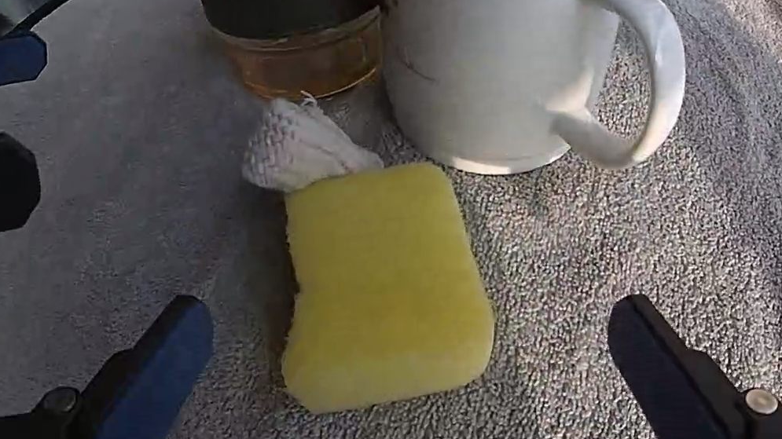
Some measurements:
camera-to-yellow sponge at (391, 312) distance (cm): 12
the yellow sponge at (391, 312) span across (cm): 5
